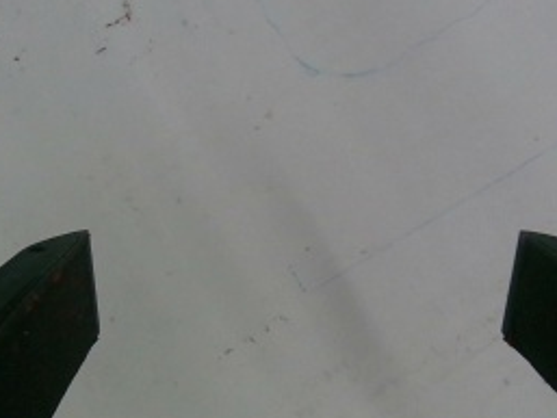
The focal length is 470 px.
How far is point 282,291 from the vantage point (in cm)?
22.1

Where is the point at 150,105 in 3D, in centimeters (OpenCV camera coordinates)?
(-6.1, -4.9, 22.1)

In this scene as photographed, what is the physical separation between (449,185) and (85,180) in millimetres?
171

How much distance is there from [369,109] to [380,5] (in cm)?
4.9

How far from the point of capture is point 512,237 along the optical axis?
8.83 inches

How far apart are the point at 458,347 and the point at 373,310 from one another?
4.3cm

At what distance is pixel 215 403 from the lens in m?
0.22

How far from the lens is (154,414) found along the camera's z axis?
0.715ft

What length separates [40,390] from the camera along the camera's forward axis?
72 millimetres

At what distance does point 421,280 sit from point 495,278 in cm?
3.4

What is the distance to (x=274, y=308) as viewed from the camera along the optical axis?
0.22m

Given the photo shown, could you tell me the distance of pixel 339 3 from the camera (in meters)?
0.22

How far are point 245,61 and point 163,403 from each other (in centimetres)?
16.7

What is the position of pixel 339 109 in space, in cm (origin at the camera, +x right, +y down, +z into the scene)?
(2.8, -4.6, 22.3)

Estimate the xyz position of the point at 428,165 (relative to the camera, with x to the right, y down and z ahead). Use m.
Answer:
(0.069, -0.020, 0.224)

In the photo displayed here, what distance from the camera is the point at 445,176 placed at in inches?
8.82

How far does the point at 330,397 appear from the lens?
8.66 inches

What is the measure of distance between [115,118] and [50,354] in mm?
165
